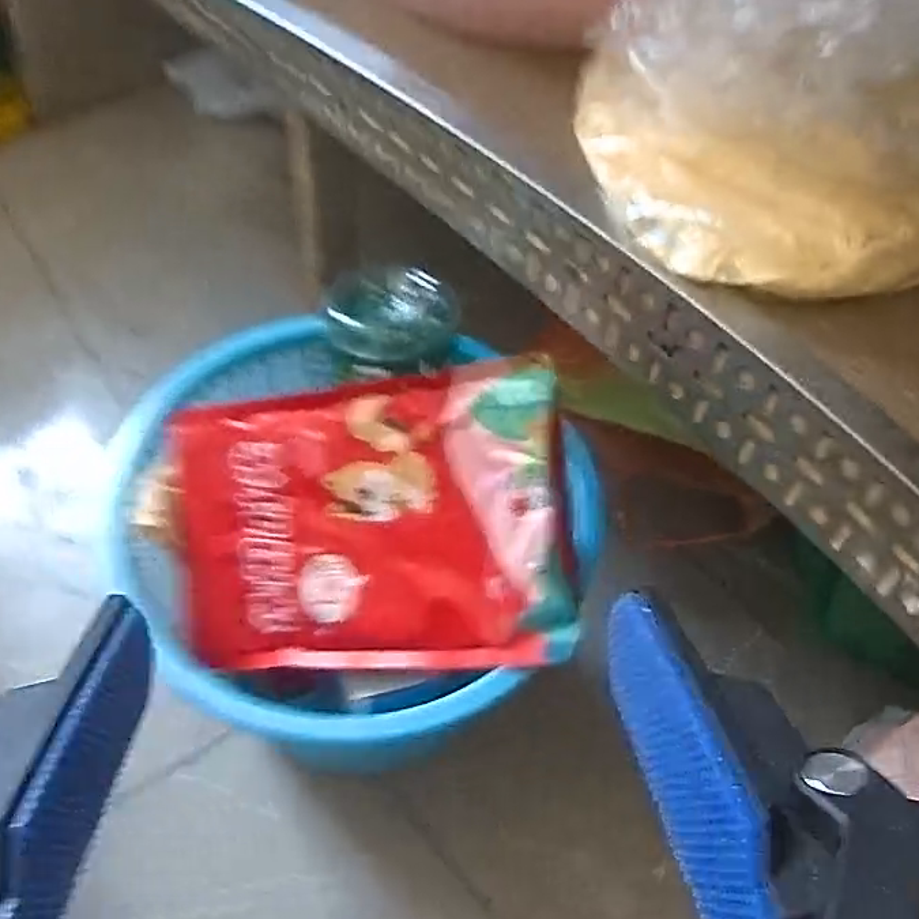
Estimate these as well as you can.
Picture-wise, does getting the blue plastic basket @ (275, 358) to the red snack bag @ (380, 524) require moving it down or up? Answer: Down.
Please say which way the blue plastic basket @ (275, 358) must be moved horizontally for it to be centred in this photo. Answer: Right.
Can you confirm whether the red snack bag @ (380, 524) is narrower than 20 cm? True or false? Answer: True.
